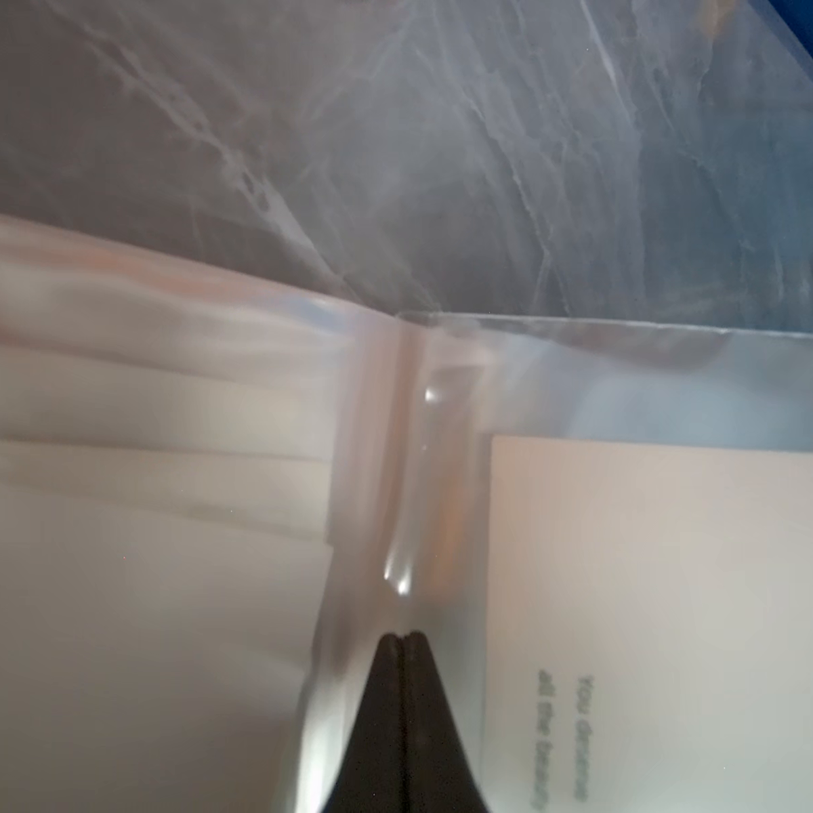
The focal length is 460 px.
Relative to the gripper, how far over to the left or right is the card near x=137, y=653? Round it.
left 5 centimeters
